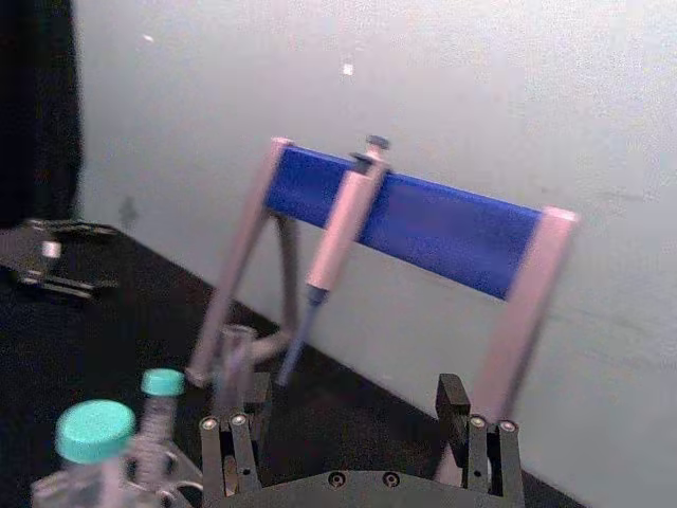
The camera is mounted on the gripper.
### Estimate the camera's range to the surface at [370, 36]. In centimetres, please.
46.5cm

### The surface at [296, 370] — depth? In centimetres, please.
51.4cm

### What's the depth to the surface at [574, 121]? In centimetres, please.
36.2cm

### How far into the scene is the surface at [48, 95], counting from the camera? In centimetres, please.
82.9cm

### Could you estimate how far the surface at [518, 39] is from the camera? In centimetres, please.
37.8cm

### I'd like the distance from the camera to the surface at [113, 429]. In centimetres, please.
21.9cm

### how far the surface at [370, 36] from the surface at [48, 95]
In centimetres, please.
72.1cm

